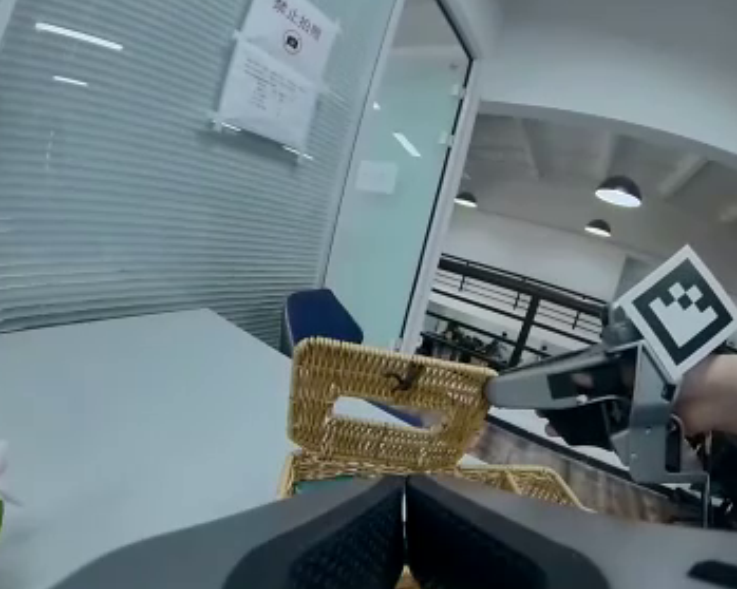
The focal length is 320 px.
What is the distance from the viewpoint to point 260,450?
0.388 m

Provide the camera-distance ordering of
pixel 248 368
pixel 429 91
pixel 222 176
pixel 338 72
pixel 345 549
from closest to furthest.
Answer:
pixel 345 549 → pixel 248 368 → pixel 222 176 → pixel 338 72 → pixel 429 91

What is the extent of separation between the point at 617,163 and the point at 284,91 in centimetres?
416.7

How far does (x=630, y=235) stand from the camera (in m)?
3.202

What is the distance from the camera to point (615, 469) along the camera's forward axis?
161.7 centimetres

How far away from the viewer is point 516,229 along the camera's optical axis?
153.97 inches

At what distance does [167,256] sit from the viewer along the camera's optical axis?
2.499 ft

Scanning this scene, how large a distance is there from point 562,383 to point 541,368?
0.75 inches

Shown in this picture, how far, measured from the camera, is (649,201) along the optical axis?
3.056m

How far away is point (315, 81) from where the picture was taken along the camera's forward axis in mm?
939

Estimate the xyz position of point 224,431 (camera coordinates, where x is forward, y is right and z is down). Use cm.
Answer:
(40.7, -20.5, 18.9)

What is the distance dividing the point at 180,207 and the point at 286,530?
875 millimetres

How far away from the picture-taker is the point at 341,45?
981 millimetres

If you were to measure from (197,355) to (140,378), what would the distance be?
0.135m

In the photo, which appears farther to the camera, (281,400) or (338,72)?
(338,72)

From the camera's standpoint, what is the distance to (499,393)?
23.4 centimetres

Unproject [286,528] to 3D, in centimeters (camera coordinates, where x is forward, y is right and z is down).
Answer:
(6.5, -2.1, 5.7)

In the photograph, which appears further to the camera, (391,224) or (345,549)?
(391,224)

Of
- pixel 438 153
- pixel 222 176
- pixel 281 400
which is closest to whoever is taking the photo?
pixel 281 400

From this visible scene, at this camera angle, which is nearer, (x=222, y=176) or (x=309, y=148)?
(x=222, y=176)

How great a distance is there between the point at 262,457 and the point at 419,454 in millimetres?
216

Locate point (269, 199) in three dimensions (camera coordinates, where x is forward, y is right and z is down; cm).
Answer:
(97.8, -31.1, -29.9)

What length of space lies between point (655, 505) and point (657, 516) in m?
0.113
